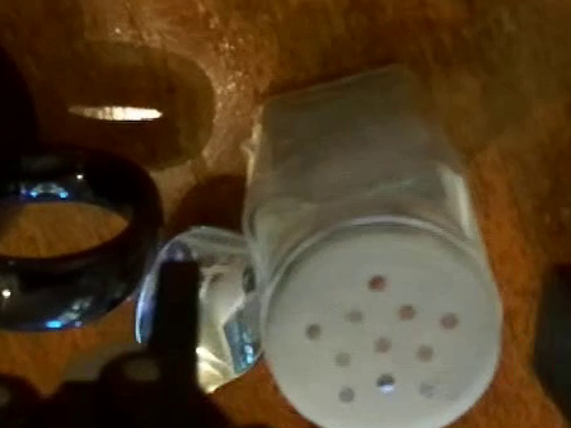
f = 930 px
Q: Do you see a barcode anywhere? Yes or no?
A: No
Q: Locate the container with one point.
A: (346, 149)
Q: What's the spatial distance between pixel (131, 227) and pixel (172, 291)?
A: Approx. 2.4 inches
